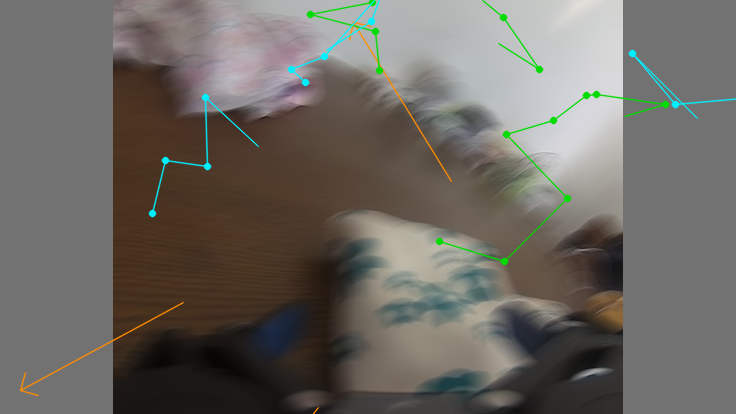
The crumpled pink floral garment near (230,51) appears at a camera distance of 24.7 cm.
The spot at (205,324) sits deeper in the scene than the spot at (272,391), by 6.5 cm.
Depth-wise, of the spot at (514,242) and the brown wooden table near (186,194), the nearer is the brown wooden table near (186,194).
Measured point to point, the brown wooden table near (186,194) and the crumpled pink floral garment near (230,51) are 15.2 cm apart.
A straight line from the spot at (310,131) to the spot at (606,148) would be 131.7 cm long.
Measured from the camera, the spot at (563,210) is 134.6 cm away.
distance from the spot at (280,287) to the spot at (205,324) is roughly 5.2 cm
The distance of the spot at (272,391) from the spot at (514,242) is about 52.3 cm.
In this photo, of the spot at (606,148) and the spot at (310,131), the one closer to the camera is the spot at (310,131).
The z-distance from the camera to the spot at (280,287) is 17.0 cm.
